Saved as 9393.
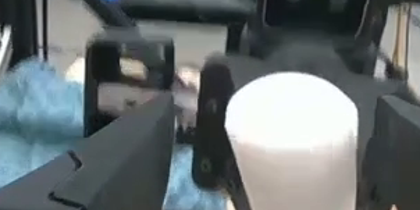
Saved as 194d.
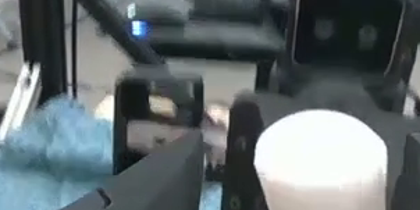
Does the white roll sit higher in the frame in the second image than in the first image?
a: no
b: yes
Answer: a
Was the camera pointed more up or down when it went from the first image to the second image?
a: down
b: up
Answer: b
